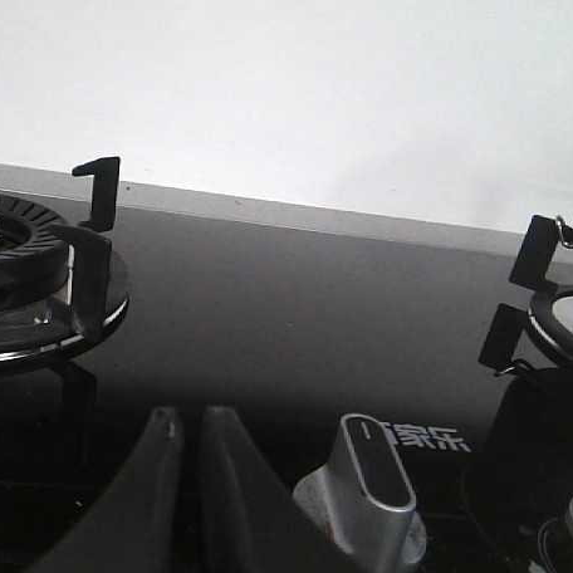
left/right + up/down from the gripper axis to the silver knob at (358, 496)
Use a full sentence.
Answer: To line the gripper up with the silver knob at (358, 496) in its own frame, it should move 4.7 cm to the right and 4.9 cm down.
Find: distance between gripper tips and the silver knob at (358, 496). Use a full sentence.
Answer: From the end effector fingertips to the silver knob at (358, 496) it is 8.3 cm.
